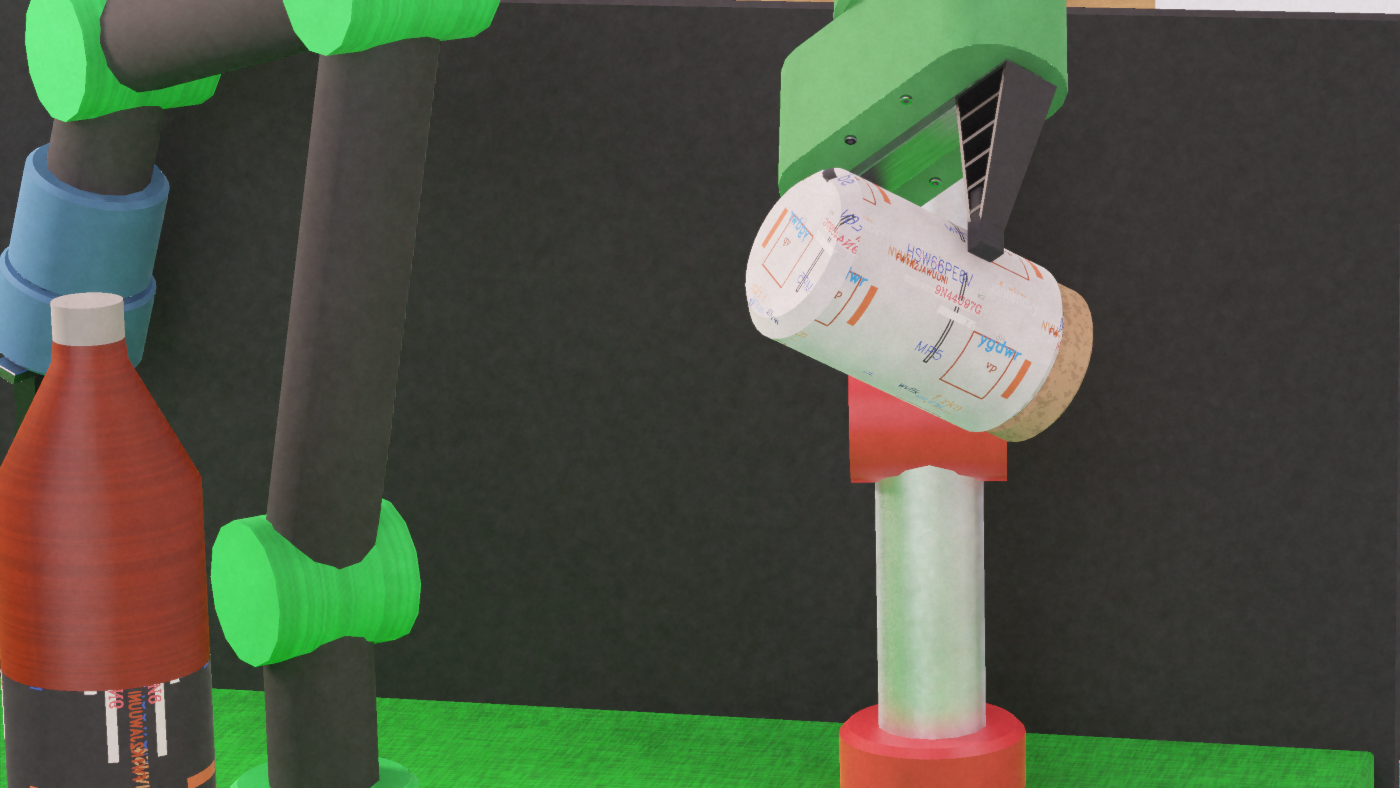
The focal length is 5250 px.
Can you estimate how far the surface at (137, 135) is from the jar seen at (917, 307), in m?

In the real scene, the jar seen at (917, 307) and the surface at (137, 135) are separated by 0.69 meters, point to point.

How far away does the bottle seen at (102, 576) sit from the point where this was shot, in m?

From the lens, the bottle seen at (102, 576) is about 2.16 meters away.

Range to the surface at (24, 739), in m?

Measured from the camera, the surface at (24, 739) is 2.19 meters away.

